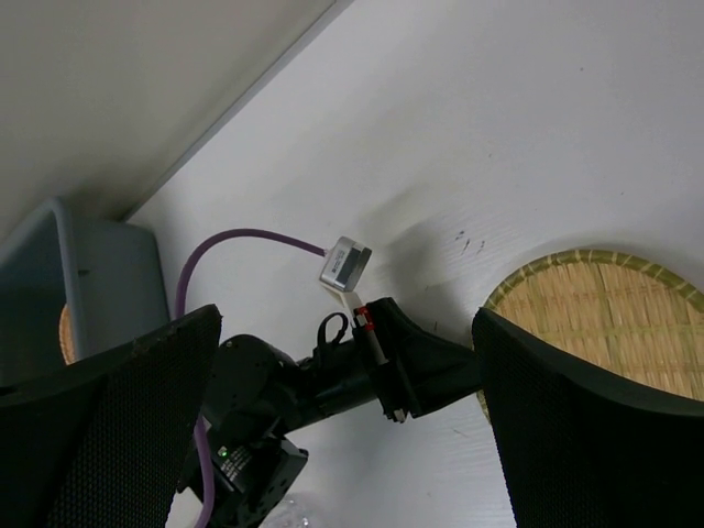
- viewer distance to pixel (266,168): 0.545 m
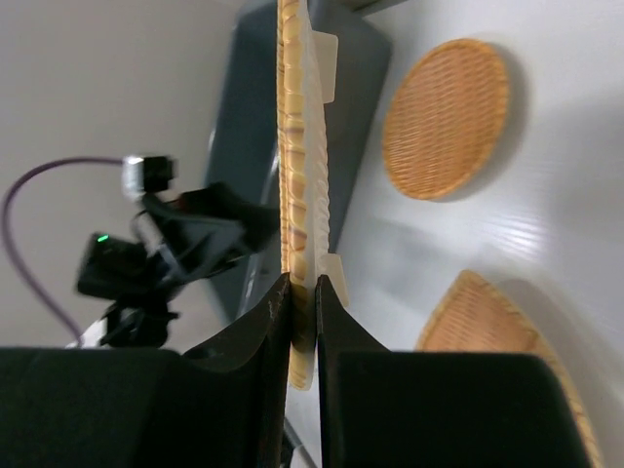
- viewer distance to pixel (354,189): 0.581 m
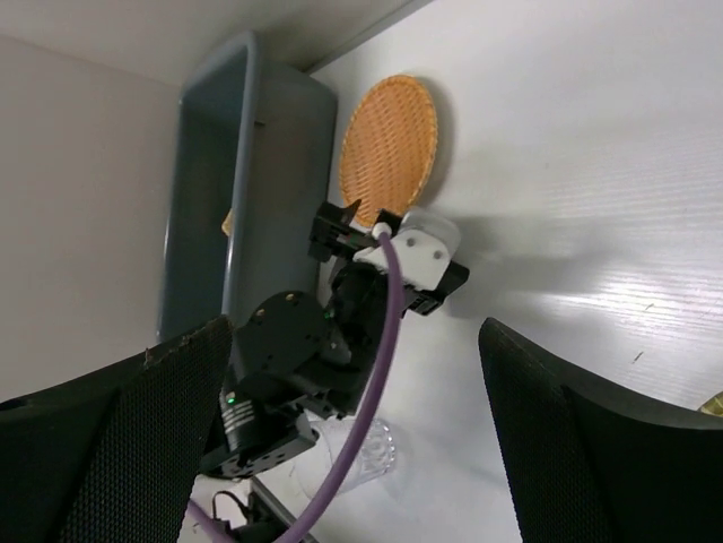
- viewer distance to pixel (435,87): 0.485 m
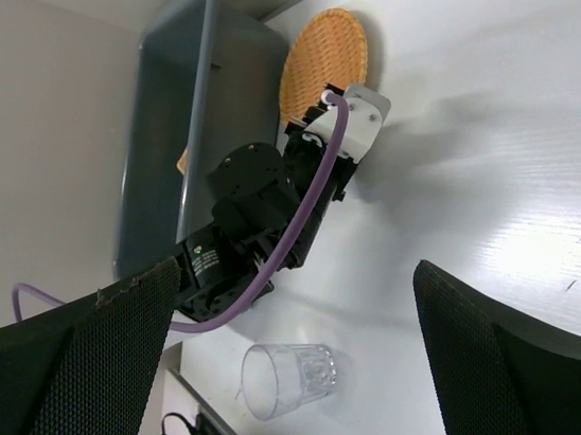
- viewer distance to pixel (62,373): 0.083 m
